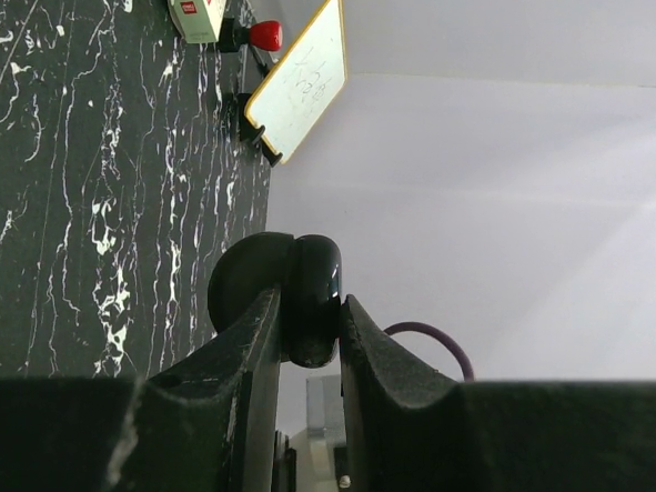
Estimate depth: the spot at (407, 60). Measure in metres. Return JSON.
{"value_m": 0.843}

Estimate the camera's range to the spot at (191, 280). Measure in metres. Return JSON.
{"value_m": 0.498}

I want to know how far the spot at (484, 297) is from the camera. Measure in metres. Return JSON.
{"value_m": 0.842}

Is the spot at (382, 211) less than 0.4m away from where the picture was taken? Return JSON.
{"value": false}

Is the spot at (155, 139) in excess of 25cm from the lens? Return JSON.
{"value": true}

